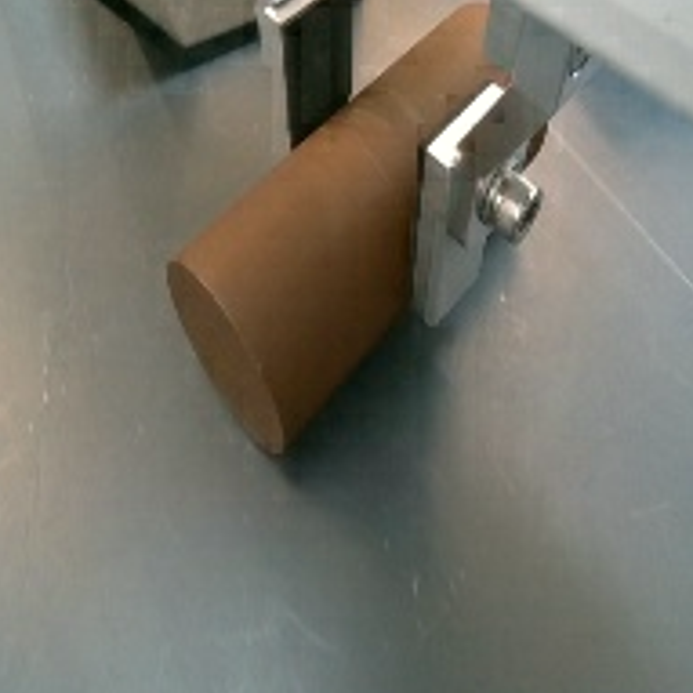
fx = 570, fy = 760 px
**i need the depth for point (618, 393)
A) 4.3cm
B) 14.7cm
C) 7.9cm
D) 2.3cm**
B)

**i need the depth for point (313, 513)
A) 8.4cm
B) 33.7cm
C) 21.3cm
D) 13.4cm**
D)

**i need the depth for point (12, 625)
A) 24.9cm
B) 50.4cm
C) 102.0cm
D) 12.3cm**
D)

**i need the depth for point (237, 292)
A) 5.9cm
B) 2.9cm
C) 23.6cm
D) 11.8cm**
D)

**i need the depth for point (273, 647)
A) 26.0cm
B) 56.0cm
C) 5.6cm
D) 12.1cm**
D)

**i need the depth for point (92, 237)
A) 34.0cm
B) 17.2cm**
B)

